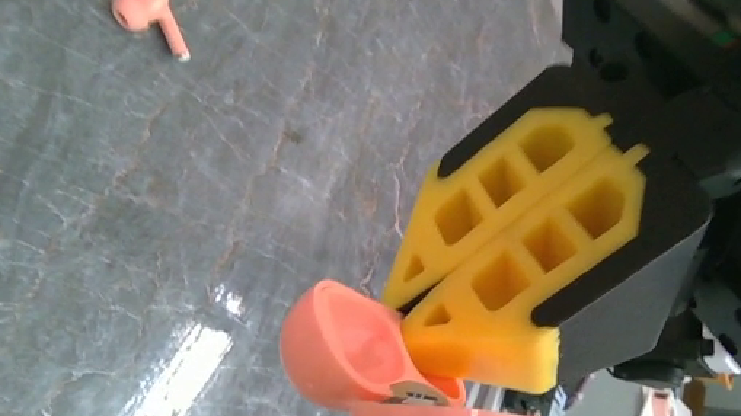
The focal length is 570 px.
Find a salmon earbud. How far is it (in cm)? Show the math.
Position in the image: (141, 5)
Edge pixels: (125, 28), (172, 13)
Size in pixels = √((172 − 125)² + (28 − 13)²) = 49 px
Real size ≈ 2.0 cm
Distance = focal length × real size ÷ size in pixels = 570 × 2.0 ÷ 49 = 23.3 cm
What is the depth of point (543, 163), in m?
0.129
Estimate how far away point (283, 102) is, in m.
0.284
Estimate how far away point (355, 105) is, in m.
0.328
